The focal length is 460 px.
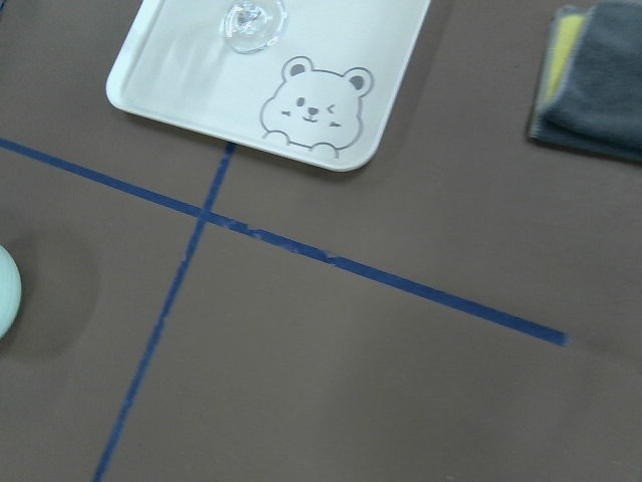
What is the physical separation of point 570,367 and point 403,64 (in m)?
0.279

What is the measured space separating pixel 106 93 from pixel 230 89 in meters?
0.134

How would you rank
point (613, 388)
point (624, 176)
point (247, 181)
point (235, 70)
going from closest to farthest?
point (613, 388) → point (624, 176) → point (247, 181) → point (235, 70)

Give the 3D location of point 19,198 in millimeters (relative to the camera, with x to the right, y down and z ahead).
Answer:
(-328, -44, 501)

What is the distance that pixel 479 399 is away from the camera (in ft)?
1.115

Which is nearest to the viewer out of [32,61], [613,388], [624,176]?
[613,388]

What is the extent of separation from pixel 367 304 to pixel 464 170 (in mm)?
136

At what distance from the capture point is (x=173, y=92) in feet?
1.555

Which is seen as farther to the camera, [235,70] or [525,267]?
[235,70]

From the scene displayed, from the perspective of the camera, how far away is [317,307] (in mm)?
388

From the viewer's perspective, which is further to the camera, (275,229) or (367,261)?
(275,229)

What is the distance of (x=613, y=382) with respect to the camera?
320mm

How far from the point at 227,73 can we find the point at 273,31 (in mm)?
61

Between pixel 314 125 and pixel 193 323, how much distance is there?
8.26 inches

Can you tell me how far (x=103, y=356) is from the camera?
0.431 meters

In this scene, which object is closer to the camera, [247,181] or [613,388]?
[613,388]

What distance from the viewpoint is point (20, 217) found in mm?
495

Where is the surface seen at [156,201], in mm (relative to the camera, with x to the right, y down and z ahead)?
(-161, -37, 453)

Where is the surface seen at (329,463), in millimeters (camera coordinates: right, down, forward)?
(6, 173, 358)

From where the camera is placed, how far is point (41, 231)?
482 millimetres

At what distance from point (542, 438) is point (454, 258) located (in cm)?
14.0

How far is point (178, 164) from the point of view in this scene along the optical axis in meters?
0.456

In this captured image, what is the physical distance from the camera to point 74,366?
1.432 feet
